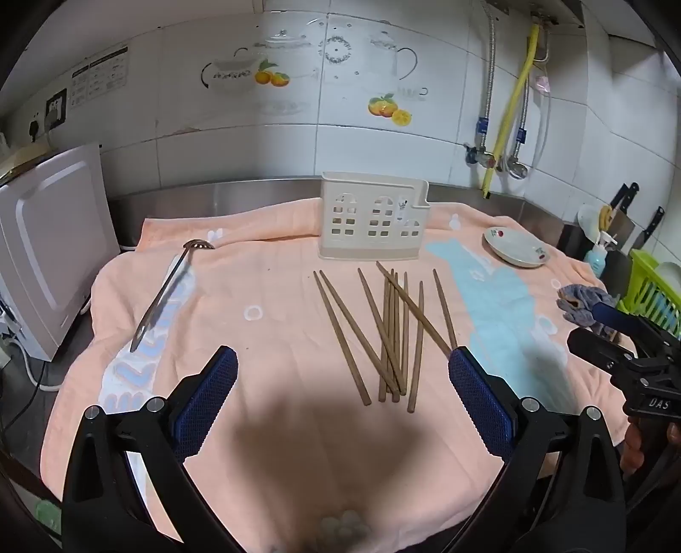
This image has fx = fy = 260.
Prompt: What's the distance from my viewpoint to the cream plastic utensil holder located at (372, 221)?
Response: Close to 428 millimetres.

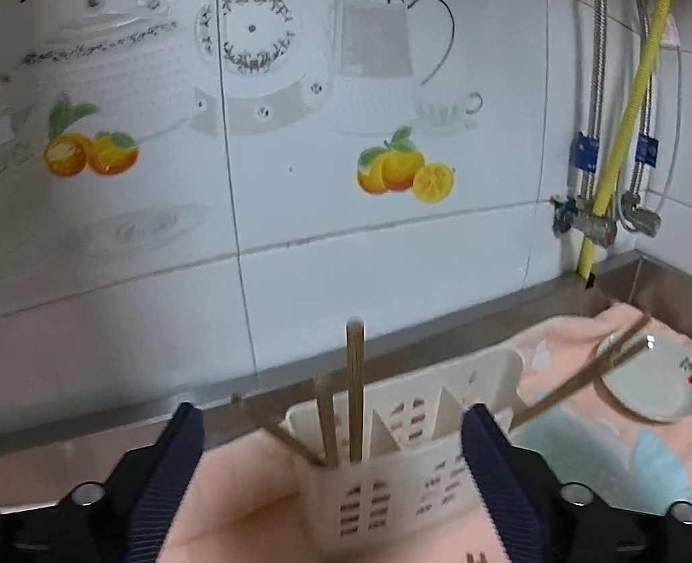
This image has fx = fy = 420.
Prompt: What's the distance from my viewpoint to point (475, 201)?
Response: Close to 386 millimetres.

